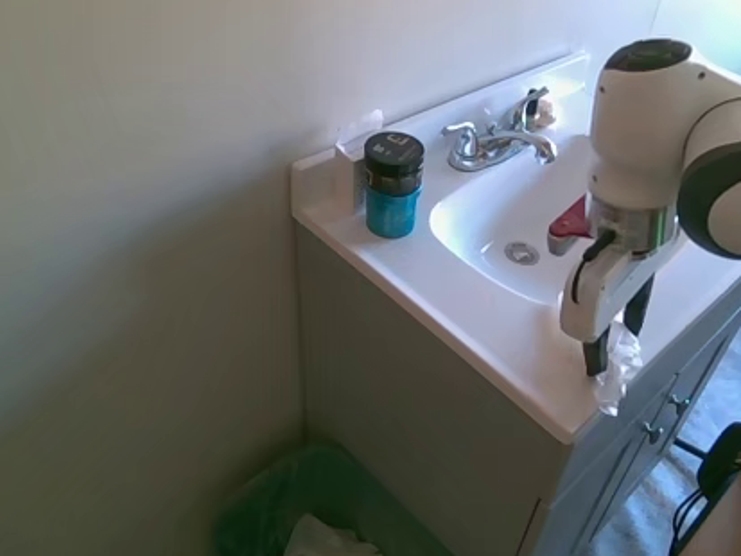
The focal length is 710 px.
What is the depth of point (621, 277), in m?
0.68
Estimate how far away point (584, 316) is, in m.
0.65
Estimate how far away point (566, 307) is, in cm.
66.1
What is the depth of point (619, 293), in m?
0.68
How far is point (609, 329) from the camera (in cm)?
71.8
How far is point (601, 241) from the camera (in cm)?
64.7
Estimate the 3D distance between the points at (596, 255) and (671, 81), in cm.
16.2
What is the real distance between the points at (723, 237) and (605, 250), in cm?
13.6
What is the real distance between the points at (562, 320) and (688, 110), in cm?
21.9
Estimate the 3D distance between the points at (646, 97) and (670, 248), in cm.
23.8
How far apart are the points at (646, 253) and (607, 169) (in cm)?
10.2
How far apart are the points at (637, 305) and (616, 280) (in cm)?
13.6
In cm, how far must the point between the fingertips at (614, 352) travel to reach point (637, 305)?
5.8
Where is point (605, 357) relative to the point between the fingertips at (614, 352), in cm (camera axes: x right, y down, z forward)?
-2.0, -0.1, -5.5
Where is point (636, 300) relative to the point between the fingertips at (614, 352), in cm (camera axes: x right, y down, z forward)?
2.3, -5.8, -0.5
